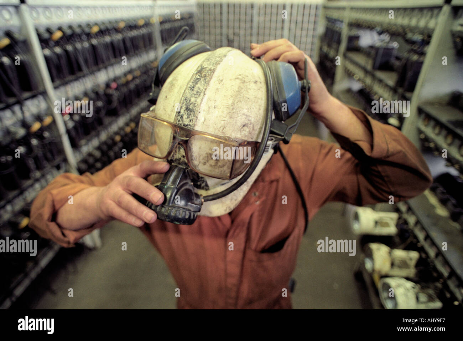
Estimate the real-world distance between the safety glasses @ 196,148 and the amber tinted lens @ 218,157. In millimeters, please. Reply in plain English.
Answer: I'd say 32 millimeters.
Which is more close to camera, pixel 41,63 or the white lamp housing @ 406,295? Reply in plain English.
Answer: The white lamp housing @ 406,295, by the look of it.
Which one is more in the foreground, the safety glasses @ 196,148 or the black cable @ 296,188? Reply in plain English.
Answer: The closer one is the safety glasses.
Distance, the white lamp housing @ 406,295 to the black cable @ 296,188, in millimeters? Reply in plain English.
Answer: That's roughly 448 millimeters.
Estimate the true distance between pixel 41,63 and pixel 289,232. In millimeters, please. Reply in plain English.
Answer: Close to 975 millimeters.
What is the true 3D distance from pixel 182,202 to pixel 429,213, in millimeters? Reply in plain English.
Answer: roughly 760 millimeters
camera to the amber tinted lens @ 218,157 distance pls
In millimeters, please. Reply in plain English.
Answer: Roughly 406 millimeters.
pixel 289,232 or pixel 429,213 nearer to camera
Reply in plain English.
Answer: Pixel 289,232 is nearer the lens.
